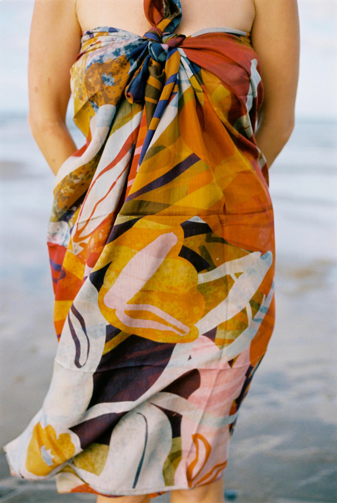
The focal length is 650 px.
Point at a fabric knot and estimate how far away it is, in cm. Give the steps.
Position in the image: (161, 42)
Opposite edges: (148, 45), (185, 37)
Size in the image = √((185 − 148)² + (45 − 37)²) = 38 px
Actual size ≈ 7.0 cm
Distance from the camera = focal length × actual size / size in the image = 650 × 7.0 / 38 = 119.7 cm
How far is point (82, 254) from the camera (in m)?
1.295
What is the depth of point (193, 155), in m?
1.219
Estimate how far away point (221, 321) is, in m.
1.267
